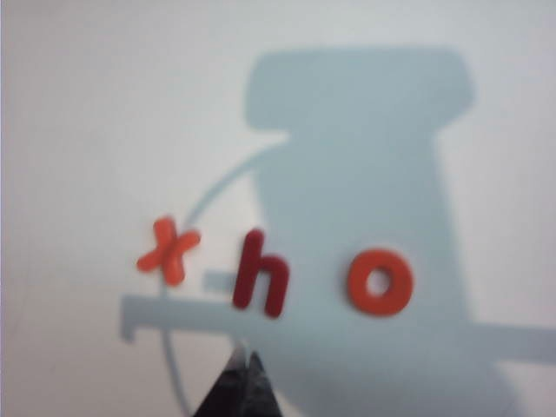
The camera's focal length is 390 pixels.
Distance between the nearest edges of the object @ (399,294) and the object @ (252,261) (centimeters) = 2.3
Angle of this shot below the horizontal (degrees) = 79
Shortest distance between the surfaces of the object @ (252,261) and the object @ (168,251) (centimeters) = 1.9
